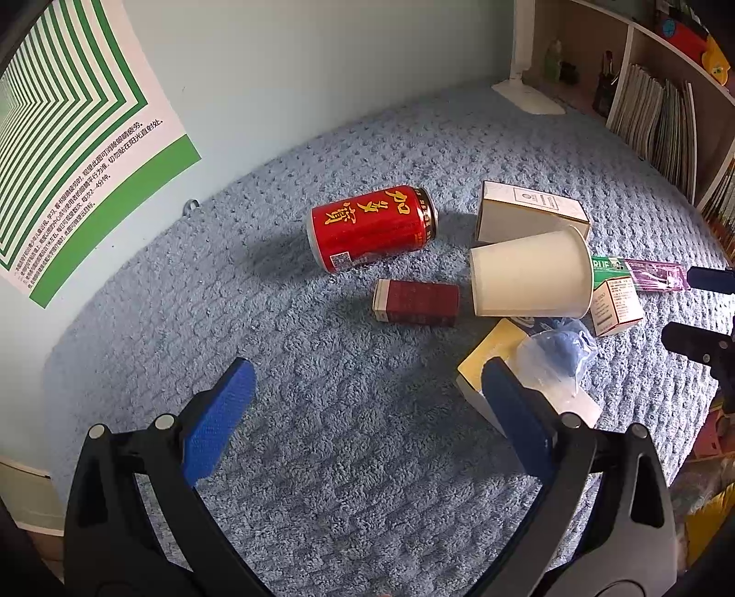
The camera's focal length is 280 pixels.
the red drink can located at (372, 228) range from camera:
23 cm
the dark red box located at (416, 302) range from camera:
22 cm
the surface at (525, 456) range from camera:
7 cm
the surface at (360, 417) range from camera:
21 cm
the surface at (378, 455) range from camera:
20 cm
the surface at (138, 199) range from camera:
32 cm
